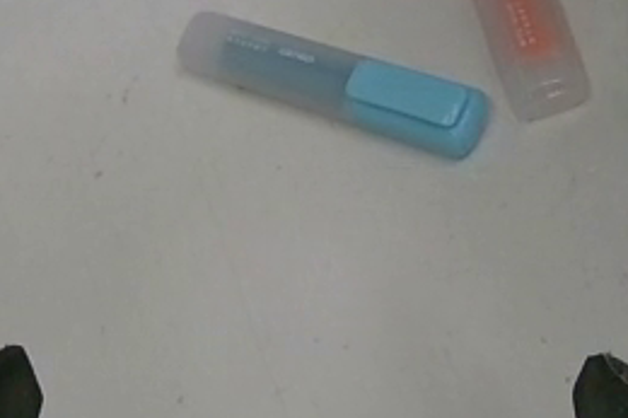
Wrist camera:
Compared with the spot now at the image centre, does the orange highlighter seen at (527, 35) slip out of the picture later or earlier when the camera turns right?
later
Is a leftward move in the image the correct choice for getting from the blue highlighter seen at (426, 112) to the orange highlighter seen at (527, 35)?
no
